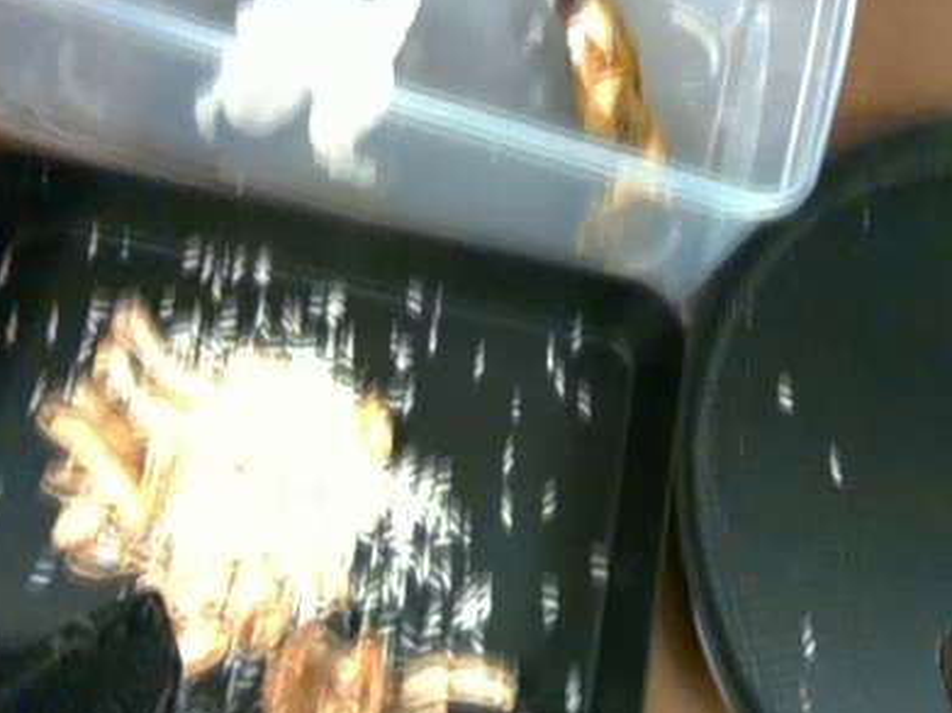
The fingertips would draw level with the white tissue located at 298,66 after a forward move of 17.2 cm.
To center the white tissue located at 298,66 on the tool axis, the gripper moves 7.8 cm to the left and 4.5 cm up.
